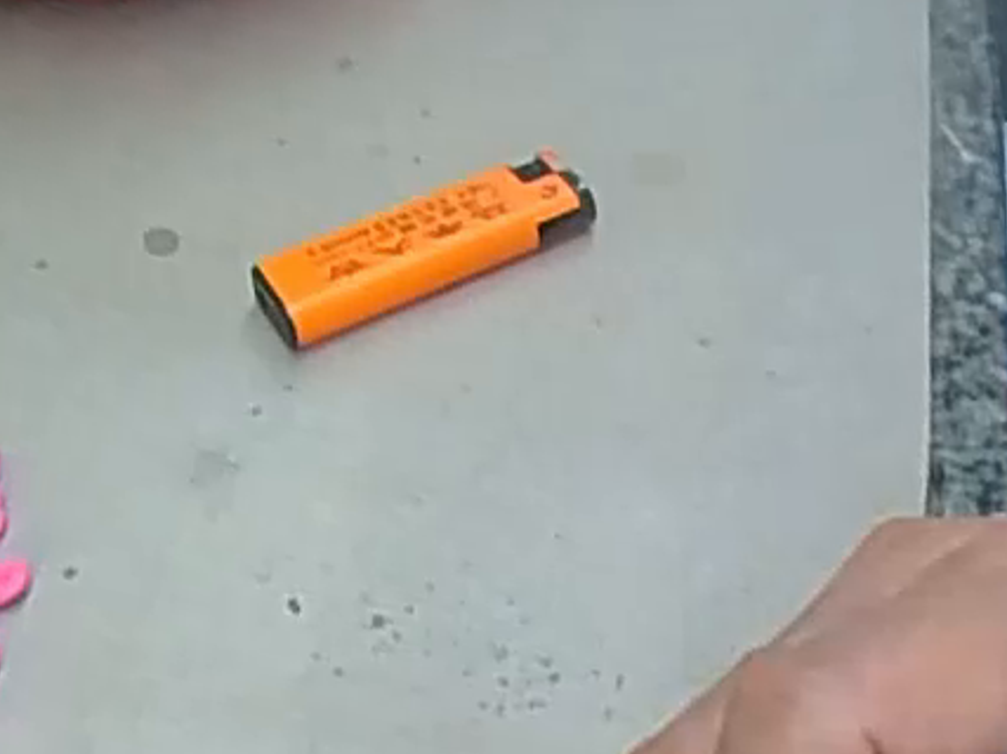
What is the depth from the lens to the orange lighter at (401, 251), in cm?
36.3
